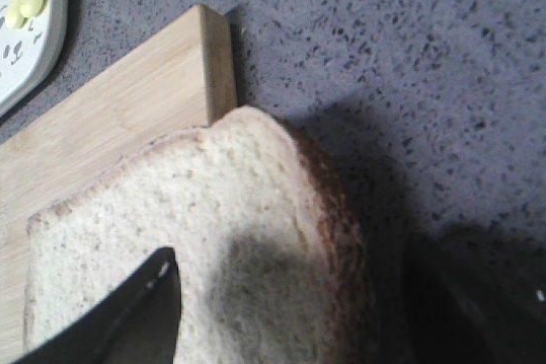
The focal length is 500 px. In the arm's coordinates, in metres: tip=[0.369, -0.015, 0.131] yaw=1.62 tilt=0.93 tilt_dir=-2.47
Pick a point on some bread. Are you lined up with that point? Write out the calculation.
Bread: at (249, 215)
Going straight down, the gripper lands at: (299, 278)
Offset right in the picture ~ -0.015 m
Offset up in the picture ~ 0.017 m
Picture right, in the arm's axes = (cos(yaw), sin(yaw)) = (cos(1.62), sin(1.62)) = (-0.049, 0.999)
Picture up, in the arm's axes = (-sin(yaw), cos(yaw)) = (-0.999, -0.049)
Move = offset right * picture right + offset up * picture up = -0.015 * (-0.049, 0.999) + 0.017 * (-0.999, -0.049) = (-0.016, -0.016) m
Target = tip + move = (0.369, -0.015) + (-0.016, -0.016) = (0.353, -0.031) m
Distance to move = sqrt((-0.016)**2 + (-0.016)**2) = 0.023 m
Lined up (within 0.02 m)? 0.023 >= 0.02, so no
